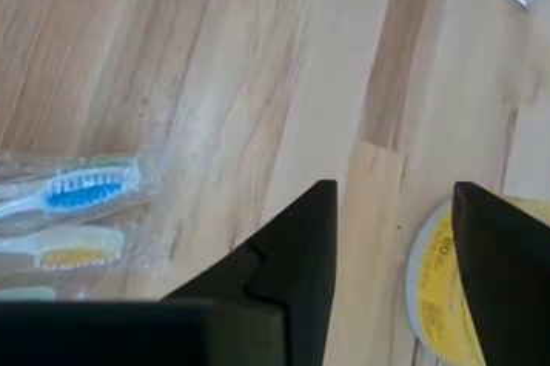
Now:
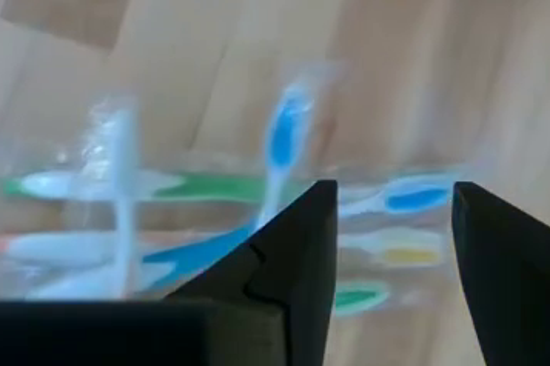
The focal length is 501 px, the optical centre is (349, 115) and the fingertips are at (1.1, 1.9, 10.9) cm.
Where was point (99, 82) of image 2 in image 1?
out of view
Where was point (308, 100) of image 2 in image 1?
out of view
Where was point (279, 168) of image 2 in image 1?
out of view
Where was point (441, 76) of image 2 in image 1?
[125, 61]
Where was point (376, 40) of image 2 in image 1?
[47, 16]
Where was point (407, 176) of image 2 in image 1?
[78, 169]
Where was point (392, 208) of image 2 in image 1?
[54, 205]
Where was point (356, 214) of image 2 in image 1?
[11, 214]
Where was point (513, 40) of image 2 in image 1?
[208, 29]
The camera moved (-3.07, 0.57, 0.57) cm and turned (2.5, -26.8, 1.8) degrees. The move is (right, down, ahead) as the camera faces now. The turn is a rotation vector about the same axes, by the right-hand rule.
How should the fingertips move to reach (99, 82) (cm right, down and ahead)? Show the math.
Same point in image 1: out of view, so can't triangulate
Estimated depth ≈ 20.7 cm
Right of the camera = (x - centre x) * depth / focal length = (99 - 349) * 20.7 / 501 = -10.3 cm
Down from the camera = (y - centre y) * depth / focal length = (82 - 115) * 20.7 / 501 = -1.4 cm
From the fingertips = (right, down, depth) - fingertips = (-10.3, -1.4, 20.7) - (1.1, 1.9, 10.9) = (-11.4, -3.3, 9.8) cm
Between the fingers? no
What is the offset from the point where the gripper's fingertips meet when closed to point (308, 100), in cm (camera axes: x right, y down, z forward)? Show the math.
Same point in image 1: out of view, so can't triangulate
Estimated depth ≈ 21.8 cm
Right of the camera = (x - centre x) * depth / focal length = (308 - 349) * 21.8 / 501 = -1.8 cm
Down from the camera = (y - centre y) * depth / focal length = (100 - 115) * 21.8 / 501 = -0.7 cm
From the fingertips = (right, down, depth) - fingertips = (-1.8, -0.7, 21.8) - (1.1, 1.9, 10.9) = (-2.9, -2.6, 10.9) cm
Between the fingers? no
